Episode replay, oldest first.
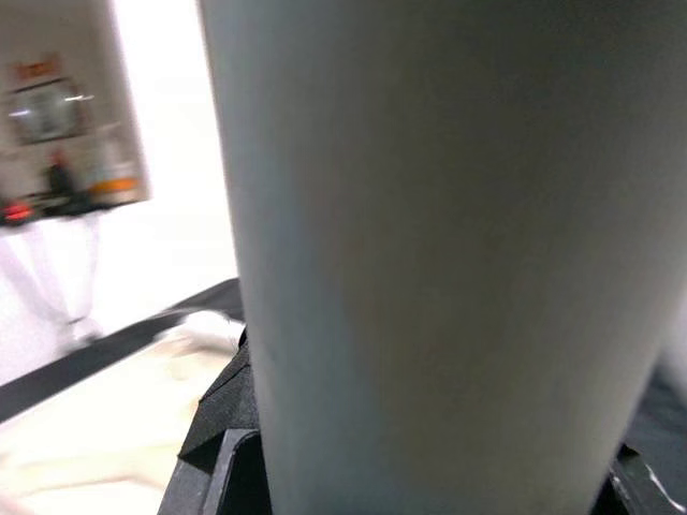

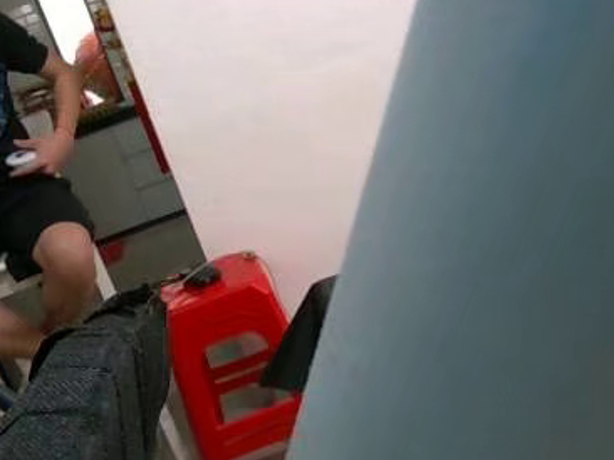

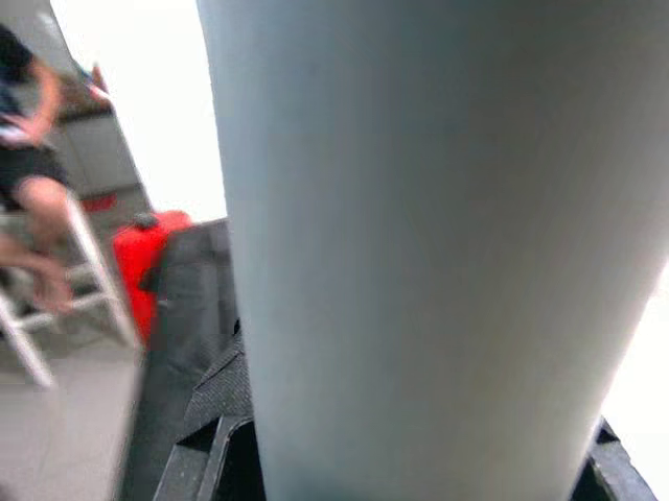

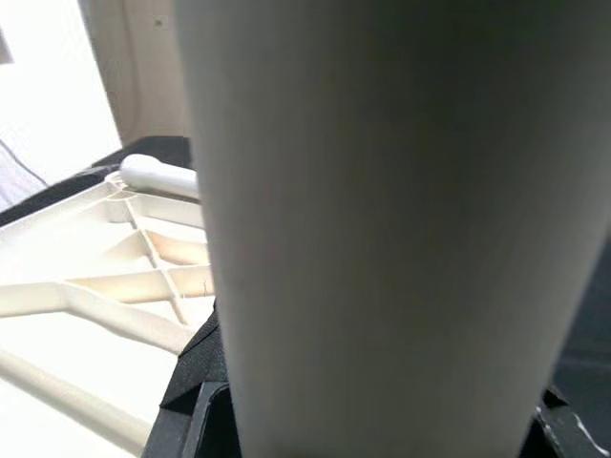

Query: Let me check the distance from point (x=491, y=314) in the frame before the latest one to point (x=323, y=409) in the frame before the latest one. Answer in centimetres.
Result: 2.4 centimetres
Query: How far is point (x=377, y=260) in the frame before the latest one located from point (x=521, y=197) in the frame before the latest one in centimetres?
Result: 1.5 centimetres
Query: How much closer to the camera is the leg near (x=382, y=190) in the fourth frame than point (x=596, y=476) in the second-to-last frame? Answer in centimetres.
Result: 2.1 centimetres
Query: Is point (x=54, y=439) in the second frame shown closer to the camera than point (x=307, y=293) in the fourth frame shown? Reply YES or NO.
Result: NO
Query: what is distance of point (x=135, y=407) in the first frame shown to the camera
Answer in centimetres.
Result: 49.1 centimetres
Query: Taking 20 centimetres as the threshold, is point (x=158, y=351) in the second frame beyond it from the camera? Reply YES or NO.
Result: NO
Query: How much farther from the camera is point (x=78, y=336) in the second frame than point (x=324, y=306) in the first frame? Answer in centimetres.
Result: 4.1 centimetres
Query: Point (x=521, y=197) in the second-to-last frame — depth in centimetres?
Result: 3.9 centimetres
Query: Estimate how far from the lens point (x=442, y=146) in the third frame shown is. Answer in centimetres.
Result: 3.8 centimetres
